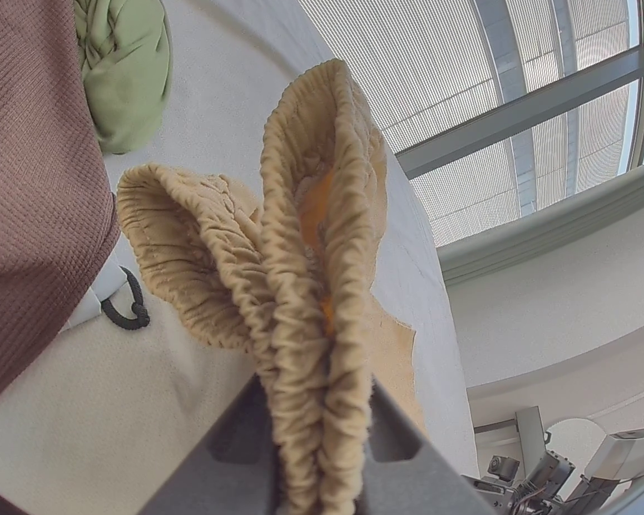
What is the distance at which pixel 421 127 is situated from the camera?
132.6cm

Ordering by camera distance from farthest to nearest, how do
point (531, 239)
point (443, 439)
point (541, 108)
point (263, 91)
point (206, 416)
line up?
point (531, 239) > point (541, 108) > point (443, 439) > point (263, 91) > point (206, 416)

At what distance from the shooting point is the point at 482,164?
4.612 feet

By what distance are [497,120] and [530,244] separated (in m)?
0.975

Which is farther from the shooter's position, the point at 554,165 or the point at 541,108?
the point at 554,165

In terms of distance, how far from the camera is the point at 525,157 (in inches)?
53.20

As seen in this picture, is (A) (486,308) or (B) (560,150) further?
(A) (486,308)

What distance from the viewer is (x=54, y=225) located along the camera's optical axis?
81 mm

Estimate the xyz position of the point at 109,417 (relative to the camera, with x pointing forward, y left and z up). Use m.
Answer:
(0.106, 0.094, -0.077)

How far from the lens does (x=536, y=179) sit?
1.479 meters

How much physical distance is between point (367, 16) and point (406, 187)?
73.0 cm

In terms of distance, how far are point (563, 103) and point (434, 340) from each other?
1.311 meters

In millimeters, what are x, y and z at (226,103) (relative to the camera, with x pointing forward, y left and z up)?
(236, 91, 143)

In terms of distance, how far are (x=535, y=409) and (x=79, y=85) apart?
278.8 cm

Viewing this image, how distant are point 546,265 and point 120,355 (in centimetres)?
237.4

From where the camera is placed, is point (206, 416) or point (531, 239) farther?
point (531, 239)

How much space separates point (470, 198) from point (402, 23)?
1081 mm

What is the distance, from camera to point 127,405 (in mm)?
114

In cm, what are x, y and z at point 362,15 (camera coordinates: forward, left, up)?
(87.7, -17.6, 93.4)

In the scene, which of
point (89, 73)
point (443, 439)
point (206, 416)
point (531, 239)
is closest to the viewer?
point (89, 73)

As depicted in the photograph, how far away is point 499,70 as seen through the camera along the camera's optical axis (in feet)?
3.418

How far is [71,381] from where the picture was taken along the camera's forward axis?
9.5cm

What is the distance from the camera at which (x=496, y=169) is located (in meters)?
1.430
